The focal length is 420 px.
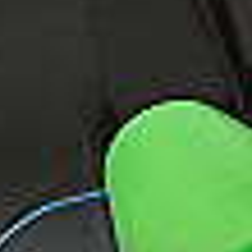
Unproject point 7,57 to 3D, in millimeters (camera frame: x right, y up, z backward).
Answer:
(-124, 72, -417)

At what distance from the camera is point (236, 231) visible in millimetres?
125

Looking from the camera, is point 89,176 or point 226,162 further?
point 89,176

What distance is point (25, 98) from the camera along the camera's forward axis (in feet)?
1.361

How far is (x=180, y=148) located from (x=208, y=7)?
0.438 meters

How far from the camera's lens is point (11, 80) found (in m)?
0.414

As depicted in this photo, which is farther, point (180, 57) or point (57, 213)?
point (180, 57)

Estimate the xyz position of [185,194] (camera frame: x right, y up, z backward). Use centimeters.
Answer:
(1.9, -2.3, -14.6)

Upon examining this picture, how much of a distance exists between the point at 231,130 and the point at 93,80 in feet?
0.919

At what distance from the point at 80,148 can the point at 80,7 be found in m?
0.159

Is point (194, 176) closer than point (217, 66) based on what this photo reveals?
Yes

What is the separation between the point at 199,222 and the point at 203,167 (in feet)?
0.081

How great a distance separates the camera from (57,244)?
394 millimetres

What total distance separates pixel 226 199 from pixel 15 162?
0.296 meters

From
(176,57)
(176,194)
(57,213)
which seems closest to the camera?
(176,194)

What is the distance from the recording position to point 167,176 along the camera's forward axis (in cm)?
15.9

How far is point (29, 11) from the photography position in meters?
0.433

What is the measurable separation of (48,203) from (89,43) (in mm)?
177

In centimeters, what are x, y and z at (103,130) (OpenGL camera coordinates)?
(-2.5, -0.5, -43.2)

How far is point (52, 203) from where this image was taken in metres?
0.390

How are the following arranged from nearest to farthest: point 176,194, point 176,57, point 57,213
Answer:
point 176,194, point 57,213, point 176,57

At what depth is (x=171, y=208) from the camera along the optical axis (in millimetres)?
146

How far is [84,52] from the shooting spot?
1.459 ft
